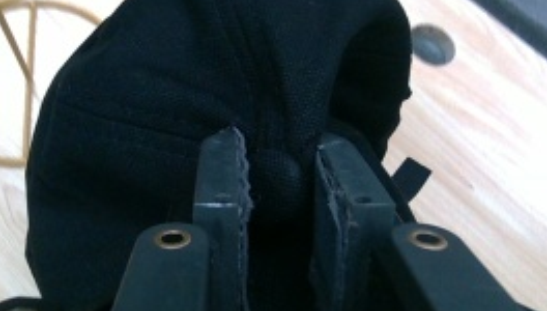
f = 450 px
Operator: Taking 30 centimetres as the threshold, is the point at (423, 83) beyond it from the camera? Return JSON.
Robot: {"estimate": true}
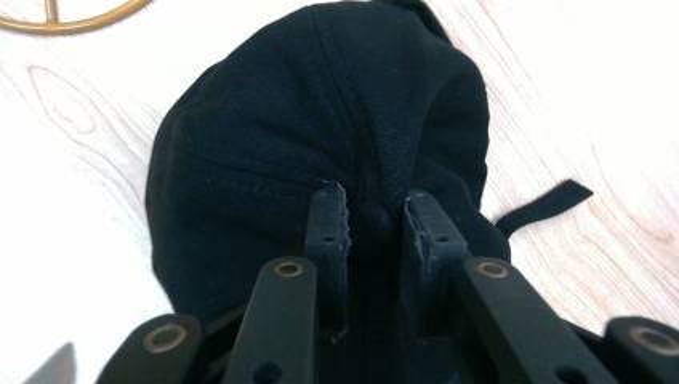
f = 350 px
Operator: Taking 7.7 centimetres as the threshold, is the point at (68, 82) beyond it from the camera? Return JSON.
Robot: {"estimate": true}
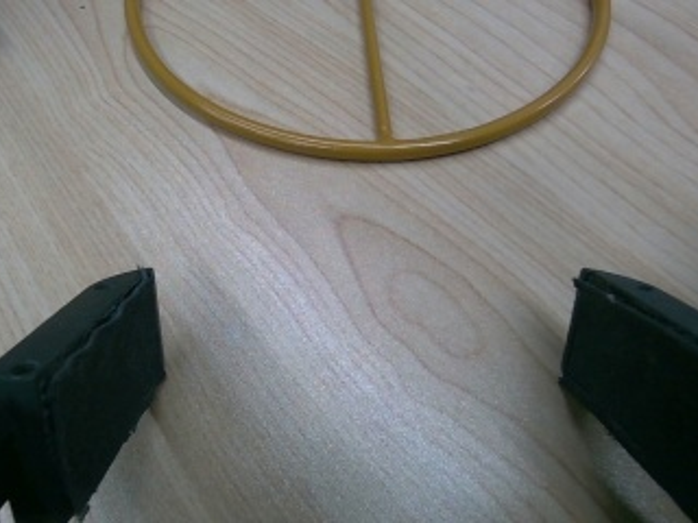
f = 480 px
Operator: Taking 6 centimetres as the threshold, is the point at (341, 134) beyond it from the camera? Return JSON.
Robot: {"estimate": true}
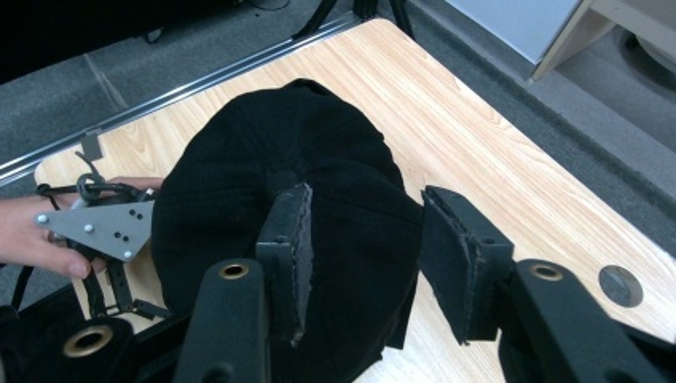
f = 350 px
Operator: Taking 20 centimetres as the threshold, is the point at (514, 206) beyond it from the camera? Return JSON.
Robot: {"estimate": true}
